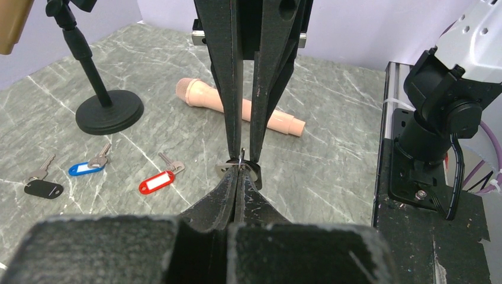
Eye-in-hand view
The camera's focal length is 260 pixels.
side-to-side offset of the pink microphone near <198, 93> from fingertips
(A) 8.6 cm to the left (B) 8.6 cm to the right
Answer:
A
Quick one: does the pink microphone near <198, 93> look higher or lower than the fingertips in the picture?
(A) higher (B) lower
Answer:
A
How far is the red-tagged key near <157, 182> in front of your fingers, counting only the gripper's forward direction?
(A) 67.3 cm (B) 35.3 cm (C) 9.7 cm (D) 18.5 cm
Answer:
C
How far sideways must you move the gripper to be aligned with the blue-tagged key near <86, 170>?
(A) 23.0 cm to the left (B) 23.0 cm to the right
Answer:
A
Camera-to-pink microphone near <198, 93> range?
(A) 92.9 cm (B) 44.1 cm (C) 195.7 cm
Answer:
B
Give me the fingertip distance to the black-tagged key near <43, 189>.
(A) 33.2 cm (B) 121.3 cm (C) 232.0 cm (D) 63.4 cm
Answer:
A
